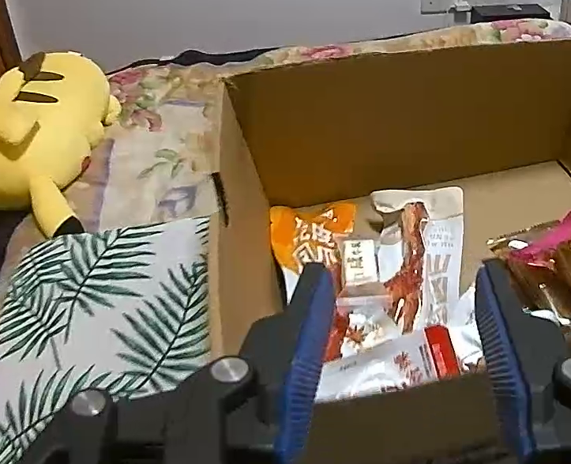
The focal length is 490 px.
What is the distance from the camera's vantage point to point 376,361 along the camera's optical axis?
0.260m

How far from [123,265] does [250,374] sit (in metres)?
0.323

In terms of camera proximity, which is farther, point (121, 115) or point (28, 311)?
point (121, 115)

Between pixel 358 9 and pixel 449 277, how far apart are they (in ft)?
5.996

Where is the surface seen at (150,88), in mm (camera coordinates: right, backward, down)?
(-341, -1117, -331)

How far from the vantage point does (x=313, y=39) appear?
194.1cm

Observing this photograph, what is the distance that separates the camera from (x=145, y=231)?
1.327 feet

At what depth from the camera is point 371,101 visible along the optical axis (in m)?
0.339

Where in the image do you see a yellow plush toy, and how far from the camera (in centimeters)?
(27, 132), 76.0 centimeters

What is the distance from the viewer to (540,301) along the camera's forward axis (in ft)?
0.909

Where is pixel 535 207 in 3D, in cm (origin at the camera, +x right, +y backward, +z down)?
(20.2, -35.8, -1.6)

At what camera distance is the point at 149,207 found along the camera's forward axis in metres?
0.841

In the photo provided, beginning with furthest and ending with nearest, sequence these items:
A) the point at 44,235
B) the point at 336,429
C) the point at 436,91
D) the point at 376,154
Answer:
the point at 44,235
the point at 376,154
the point at 436,91
the point at 336,429

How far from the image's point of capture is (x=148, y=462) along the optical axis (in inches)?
3.07

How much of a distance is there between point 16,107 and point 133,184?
27.5cm

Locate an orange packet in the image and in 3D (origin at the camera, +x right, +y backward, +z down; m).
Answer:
[308, 232], at (0.017, -0.353, 0.000)

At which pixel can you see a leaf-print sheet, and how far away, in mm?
[94,307], 355 mm

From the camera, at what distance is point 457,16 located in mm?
1883

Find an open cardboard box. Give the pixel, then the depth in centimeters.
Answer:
(410, 108), 34.5 centimeters

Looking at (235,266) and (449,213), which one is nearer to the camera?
(235,266)

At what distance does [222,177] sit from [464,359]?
0.168 metres
